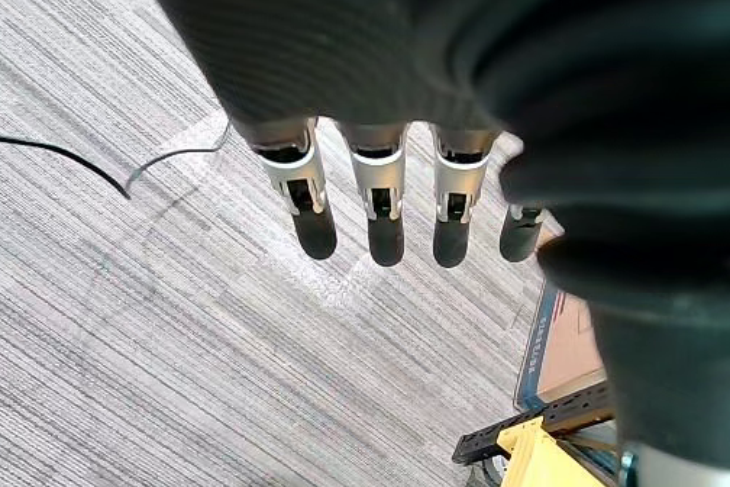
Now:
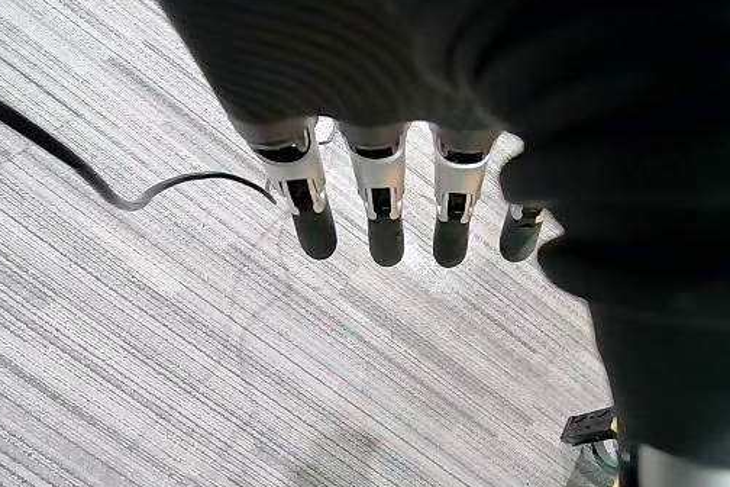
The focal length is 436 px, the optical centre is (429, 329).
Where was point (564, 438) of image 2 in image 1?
[455, 458]
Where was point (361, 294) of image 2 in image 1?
[241, 304]
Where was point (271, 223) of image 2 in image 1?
[137, 221]
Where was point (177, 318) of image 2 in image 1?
[3, 317]
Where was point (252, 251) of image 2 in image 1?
[110, 249]
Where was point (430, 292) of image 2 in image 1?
[321, 306]
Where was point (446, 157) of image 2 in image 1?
on the gripper
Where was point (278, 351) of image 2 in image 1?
[133, 361]
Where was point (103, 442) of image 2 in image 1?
out of view
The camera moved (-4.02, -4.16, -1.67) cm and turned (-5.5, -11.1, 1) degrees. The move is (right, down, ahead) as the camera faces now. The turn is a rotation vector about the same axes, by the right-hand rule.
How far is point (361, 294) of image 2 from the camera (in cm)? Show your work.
Same point in image 1: (241, 304)
Lens distortion: small
Without the rotation = (241, 304) rotated by (5.5, 11.1, -1) degrees = (333, 267)
Shift in x = 333 - 361 = -28 px
Pixels from centre = 333 - 429 = -96 px
Depth = (focal length * move right - pixels from centre * move ahead) / shift = (436 * (-4.02) - (-96) * (-1.67)) / (-28) = (-1752.72 - 160.32) / (-28) = -1913.04 / (-28) = 68.3 cm
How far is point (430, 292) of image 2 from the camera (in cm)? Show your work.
Same point in image 1: (321, 306)
Lens distortion: small
Without the rotation = (321, 306) rotated by (5.5, 11.1, -1) degrees = (406, 266)
Shift in y = 266 - 292 = -26 px
Pixels from centre = 266 - 329 = -63 px
Depth = (focal length * move down - pixels from centre * move ahead) / shift = (436 * (-4.16) - (-63) * (-1.67)) / (-26) = (-1813.76 - 105.21) / (-26) = -1918.97 / (-26) = 73.8 cm
